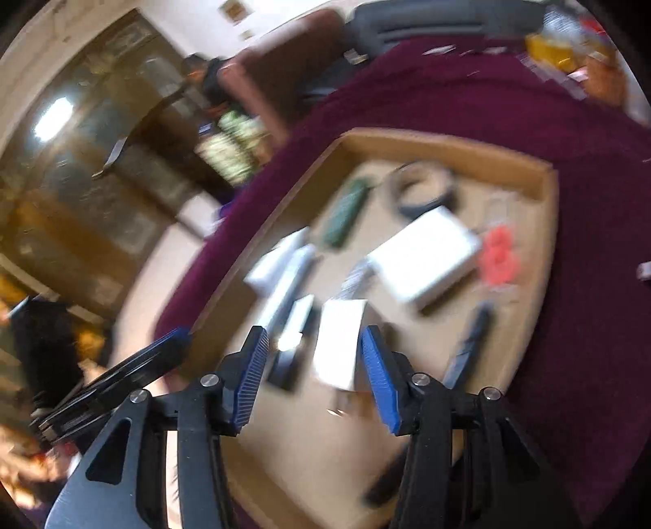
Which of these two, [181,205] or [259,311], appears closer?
[259,311]

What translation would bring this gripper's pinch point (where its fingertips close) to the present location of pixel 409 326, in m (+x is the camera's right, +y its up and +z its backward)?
(0.061, -0.002, -0.020)

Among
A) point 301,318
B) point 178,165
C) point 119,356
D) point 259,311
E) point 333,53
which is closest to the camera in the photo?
point 301,318

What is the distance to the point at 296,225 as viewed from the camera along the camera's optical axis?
23.1 cm

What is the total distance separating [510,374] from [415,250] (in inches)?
3.60

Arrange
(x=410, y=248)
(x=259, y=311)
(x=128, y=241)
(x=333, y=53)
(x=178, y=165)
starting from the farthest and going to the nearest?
(x=128, y=241) > (x=333, y=53) > (x=178, y=165) > (x=259, y=311) > (x=410, y=248)

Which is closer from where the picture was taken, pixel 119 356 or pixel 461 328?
pixel 461 328

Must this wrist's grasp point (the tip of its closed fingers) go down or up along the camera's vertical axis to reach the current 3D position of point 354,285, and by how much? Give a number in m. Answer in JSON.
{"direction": "up", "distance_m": 0.023}

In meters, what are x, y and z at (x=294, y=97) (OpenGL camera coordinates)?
(-0.098, 0.895, -1.107)

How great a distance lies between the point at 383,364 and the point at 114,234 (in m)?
3.131

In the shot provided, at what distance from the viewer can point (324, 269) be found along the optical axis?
0.205m

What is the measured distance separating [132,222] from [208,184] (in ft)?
7.594

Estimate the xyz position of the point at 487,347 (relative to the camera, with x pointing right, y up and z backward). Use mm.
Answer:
(104, -48, -117)

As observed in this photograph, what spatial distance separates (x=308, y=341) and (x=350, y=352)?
6.9 centimetres

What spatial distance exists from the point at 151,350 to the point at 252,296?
11.1 centimetres

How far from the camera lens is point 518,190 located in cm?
13.5

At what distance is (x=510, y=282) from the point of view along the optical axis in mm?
121

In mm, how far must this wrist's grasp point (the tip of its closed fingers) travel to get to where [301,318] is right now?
60

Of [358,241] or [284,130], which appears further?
[284,130]

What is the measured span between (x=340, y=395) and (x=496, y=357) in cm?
10.2

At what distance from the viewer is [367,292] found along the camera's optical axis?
0.574 ft

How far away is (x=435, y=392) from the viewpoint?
0.217 feet

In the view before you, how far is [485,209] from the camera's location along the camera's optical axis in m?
0.154

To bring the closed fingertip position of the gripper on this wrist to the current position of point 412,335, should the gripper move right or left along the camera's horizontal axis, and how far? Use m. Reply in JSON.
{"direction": "right", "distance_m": 0.062}

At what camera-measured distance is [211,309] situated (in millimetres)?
204

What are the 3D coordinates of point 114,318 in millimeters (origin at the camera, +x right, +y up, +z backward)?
(-2533, -663, -2396)

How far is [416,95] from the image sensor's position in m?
0.267
